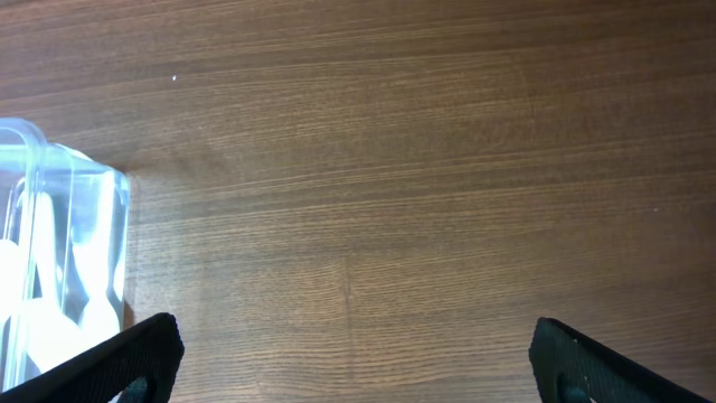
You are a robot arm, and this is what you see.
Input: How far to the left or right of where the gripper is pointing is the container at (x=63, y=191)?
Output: 10.0 in left
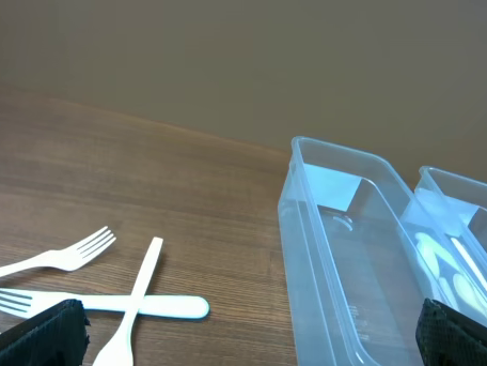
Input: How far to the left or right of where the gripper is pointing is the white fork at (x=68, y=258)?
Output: 6.4 in left
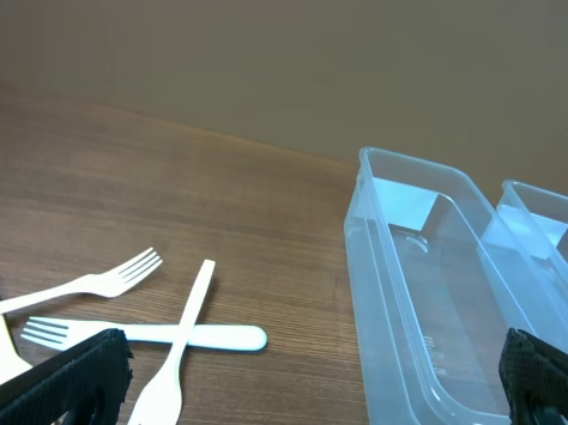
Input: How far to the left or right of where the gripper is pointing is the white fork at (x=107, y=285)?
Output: 6.4 in left
